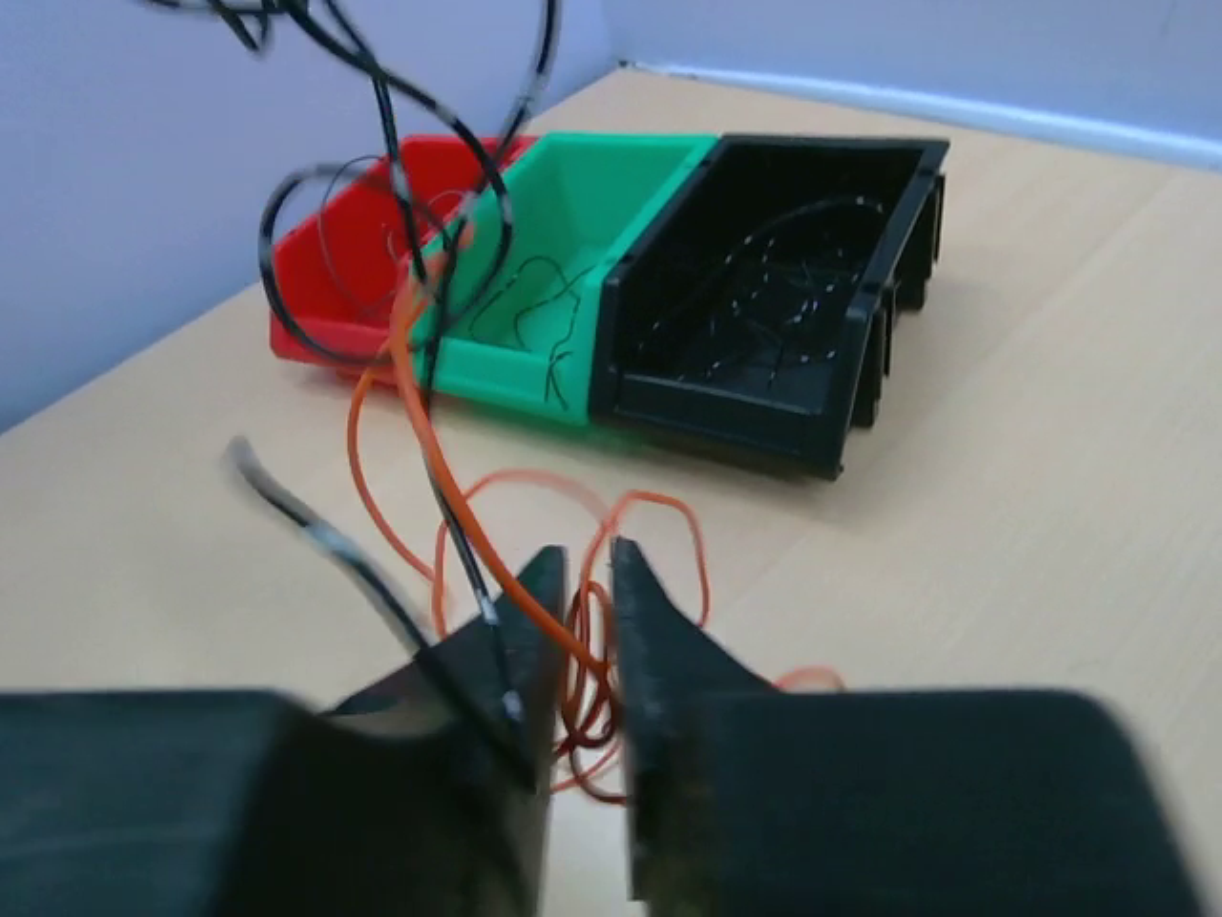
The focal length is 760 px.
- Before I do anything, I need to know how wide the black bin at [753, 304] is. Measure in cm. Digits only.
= 12.2
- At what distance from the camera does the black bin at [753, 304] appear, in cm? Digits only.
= 42.4
